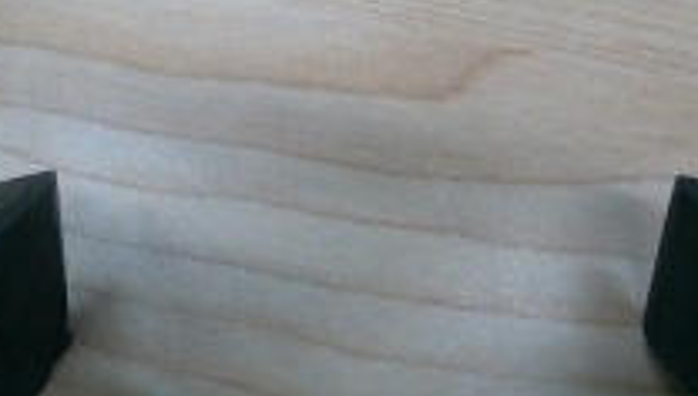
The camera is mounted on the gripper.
3D dist the spot at pixel (290, 52) to the spot at pixel (659, 169):
6 centimeters
3D dist the spot at pixel (521, 52) to the spot at pixel (407, 219):
4 centimeters
3D dist the spot at pixel (102, 102) to the spot at pixel (545, 387):
8 centimeters
the spot at pixel (102, 102) camera range:
11 centimeters
the spot at pixel (417, 333) depth (from camera):
10 centimeters
